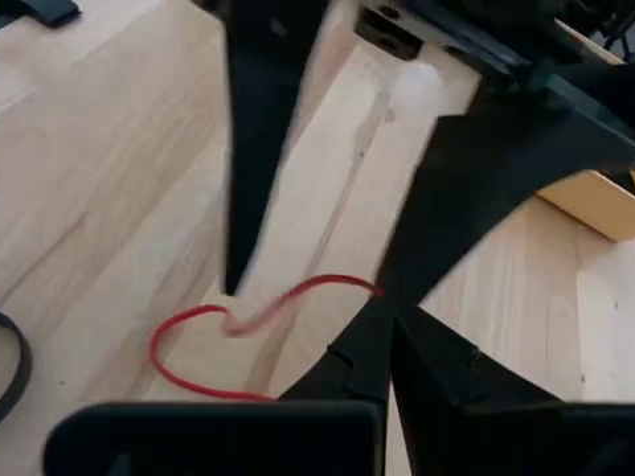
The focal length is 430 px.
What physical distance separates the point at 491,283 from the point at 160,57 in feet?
0.897

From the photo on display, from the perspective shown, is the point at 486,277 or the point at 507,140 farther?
the point at 486,277

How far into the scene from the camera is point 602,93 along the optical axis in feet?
0.364

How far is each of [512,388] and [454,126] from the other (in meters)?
0.081

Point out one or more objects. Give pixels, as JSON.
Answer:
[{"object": "red band", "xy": [230, 351]}]

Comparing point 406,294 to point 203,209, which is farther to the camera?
point 203,209

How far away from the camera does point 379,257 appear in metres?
0.268

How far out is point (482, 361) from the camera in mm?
68

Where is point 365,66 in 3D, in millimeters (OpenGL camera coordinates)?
(43, 149, -373)

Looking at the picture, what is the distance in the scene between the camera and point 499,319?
272mm

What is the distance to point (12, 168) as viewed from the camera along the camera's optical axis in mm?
224

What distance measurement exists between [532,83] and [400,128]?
0.236 metres

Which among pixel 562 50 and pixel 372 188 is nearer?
pixel 562 50

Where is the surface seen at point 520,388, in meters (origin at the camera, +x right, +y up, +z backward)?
(0.029, -0.022, -0.060)

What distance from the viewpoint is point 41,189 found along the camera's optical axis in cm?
22.3

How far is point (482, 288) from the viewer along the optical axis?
0.923ft

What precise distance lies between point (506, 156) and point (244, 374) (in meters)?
0.156

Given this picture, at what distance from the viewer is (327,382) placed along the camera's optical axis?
0.208ft
